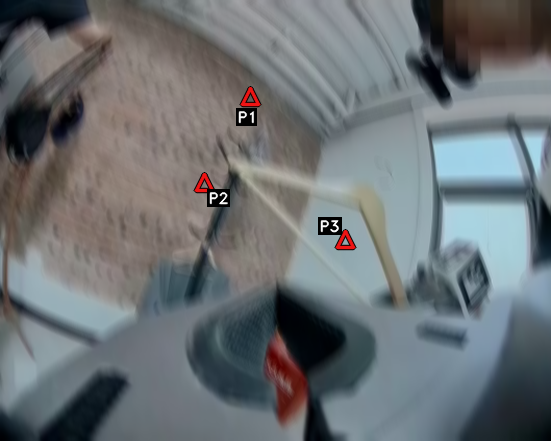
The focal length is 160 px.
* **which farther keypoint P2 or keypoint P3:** Keypoint P3.
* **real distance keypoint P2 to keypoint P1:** 89.1 cm.
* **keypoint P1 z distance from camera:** 115.3 cm.
